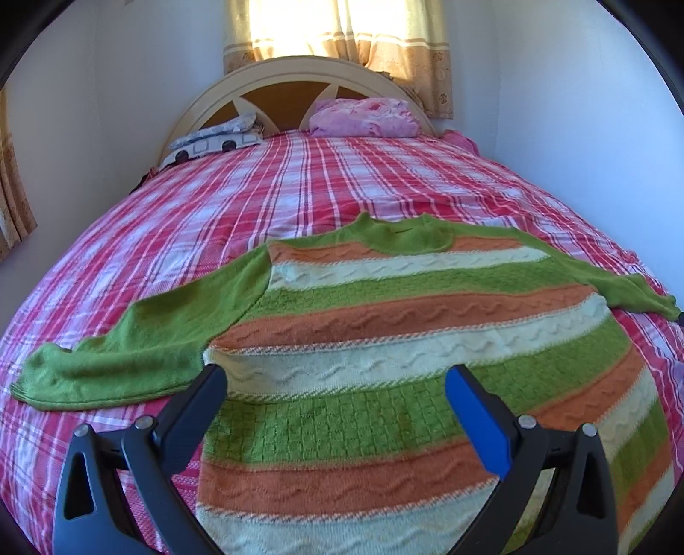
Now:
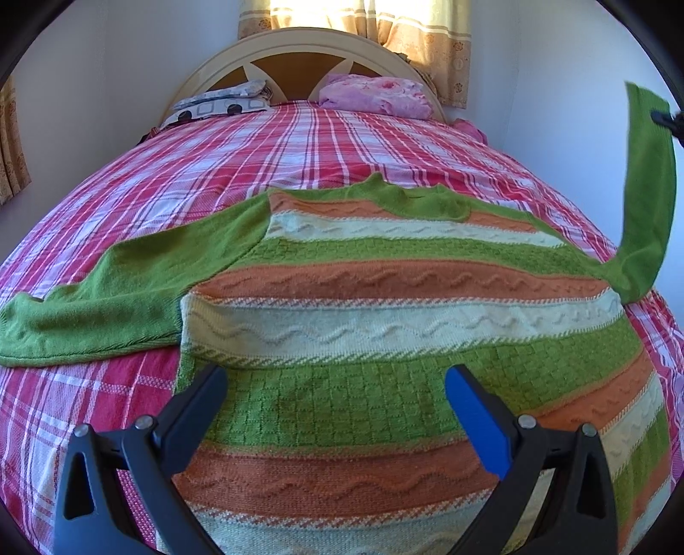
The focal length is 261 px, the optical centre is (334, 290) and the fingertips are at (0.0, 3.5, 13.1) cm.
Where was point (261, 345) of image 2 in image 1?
[272, 384]
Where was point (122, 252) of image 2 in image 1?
[144, 308]
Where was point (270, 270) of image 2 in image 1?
[274, 321]
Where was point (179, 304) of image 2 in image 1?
[202, 356]
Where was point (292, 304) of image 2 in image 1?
[293, 349]
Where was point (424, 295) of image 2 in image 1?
[404, 331]
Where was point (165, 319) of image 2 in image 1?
[191, 368]
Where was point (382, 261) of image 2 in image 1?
[367, 306]
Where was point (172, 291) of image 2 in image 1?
[195, 344]
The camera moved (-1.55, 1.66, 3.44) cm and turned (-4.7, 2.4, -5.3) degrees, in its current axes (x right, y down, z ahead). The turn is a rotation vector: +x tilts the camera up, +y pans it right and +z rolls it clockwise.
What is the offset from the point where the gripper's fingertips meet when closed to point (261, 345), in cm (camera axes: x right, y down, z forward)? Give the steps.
Same point in image 1: (272, 384)
Lens distortion: too large to triangulate
Depth ≈ 14.3 cm
Right of the camera ≈ -4.2 cm
Down from the camera ≈ 3.1 cm
From the fingertips = (right, down, depth) − fingertips = (-4.2, 3.1, 14.3) − (0.0, 3.5, 13.1) = (-4.2, -0.4, 1.2) cm
Between the fingers? maybe
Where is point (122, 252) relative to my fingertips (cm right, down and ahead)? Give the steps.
Same point in image 1: (144, 308)
Lens distortion: too large to triangulate
Depth ≈ 18.3 cm
Right of the camera ≈ -19.8 cm
Down from the camera ≈ -3.6 cm
From the fingertips = (right, down, depth) − fingertips = (-19.8, -3.6, 18.3) − (0.0, 3.5, 13.1) = (-19.8, -7.1, 5.2) cm
Between the fingers? no
